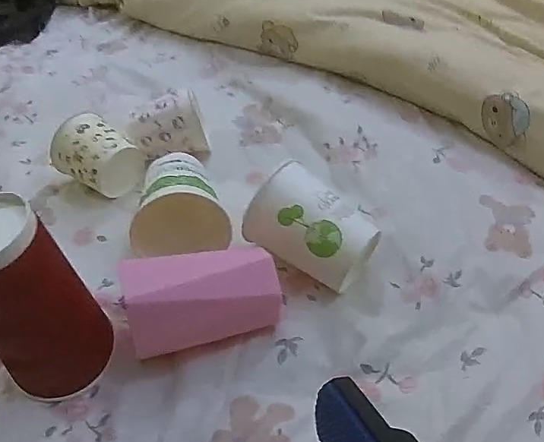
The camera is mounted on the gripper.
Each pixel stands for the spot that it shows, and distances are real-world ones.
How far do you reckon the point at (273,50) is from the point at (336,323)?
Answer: 14.6 in
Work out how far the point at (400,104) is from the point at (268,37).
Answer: 7.3 in
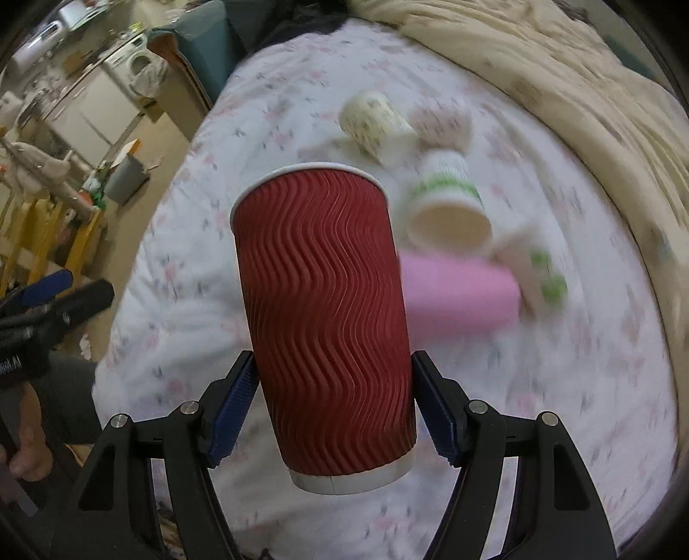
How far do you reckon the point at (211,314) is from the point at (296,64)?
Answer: 18.6 in
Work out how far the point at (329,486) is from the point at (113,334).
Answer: 11.6 in
